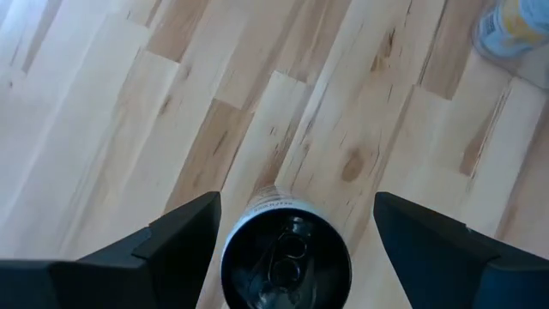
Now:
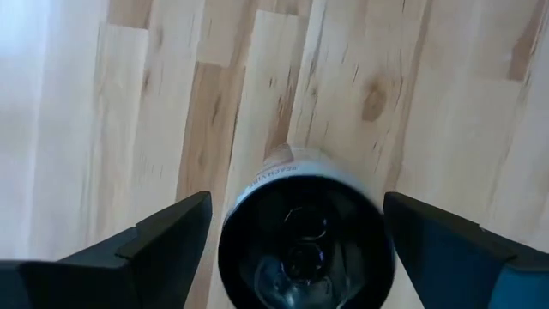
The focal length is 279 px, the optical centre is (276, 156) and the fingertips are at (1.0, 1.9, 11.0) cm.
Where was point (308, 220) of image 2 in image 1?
[294, 242]
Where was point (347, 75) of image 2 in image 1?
[336, 139]
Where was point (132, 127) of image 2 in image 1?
[142, 140]
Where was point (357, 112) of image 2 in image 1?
[338, 171]
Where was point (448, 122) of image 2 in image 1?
[409, 196]
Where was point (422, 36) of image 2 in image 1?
[399, 123]
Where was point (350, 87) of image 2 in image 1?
[337, 149]
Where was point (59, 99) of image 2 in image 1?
[82, 102]
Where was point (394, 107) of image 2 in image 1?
[368, 174]
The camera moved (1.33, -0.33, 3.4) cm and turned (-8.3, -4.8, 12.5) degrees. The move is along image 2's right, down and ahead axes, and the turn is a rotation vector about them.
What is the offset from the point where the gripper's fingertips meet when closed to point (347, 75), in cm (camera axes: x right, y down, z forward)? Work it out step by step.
Same point in image 1: (336, 139)
Lens distortion: small
Corrected for the turn = (336, 139) rotated by (8.3, 4.8, -12.5) degrees = (353, 81)
Parallax in x = 353 − 347 = 6 px, too small to triangulate
Depth by eye ≈ 22.7 cm
Right of the camera = (x − centre x) × depth ÷ focal length = (347 − 276) × 22.7 ÷ 279 = 5.8 cm
Down from the camera = (y − centre y) × depth ÷ focal length = (75 − 156) × 22.7 ÷ 279 = -6.6 cm
Offset = (right, down, depth) − fingertips = (5.8, -6.6, 22.7) − (1.0, 1.9, 11.0) = (4.8, -8.5, 11.7) cm
Would closing now pinch that exact spot? no
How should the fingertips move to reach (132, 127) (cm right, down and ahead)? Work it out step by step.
Same point in image 1: (142, 140)
Lens distortion: small
Corrected for the turn = (142, 140) rotated by (8.3, 4.8, -12.5) degrees = (164, 127)
Parallax in x = 164 − 132 = 32 px
Pixels from centre = 164 − 276 = -112 px
Depth = (focal length × move right − pixels from centre × move ahead) ÷ parallax = (279 × 1.33 − (-112) × 3.4) ÷ 32 = (371.07 − (-380.8)) ÷ 32 = 751.87 ÷ 32 = 23.5 cm
Right of the camera = (x − centre x) × depth ÷ focal length = (132 − 276) × 23.5 ÷ 279 = -12.1 cm
Down from the camera = (y − centre y) × depth ÷ focal length = (127 − 156) × 23.5 ÷ 279 = -2.4 cm
Offset = (right, down, depth) − fingertips = (-12.1, -2.4, 23.5) − (1.0, 1.9, 11.0) = (-13.1, -4.3, 12.5) cm
Would closing now pinch that exact spot? no
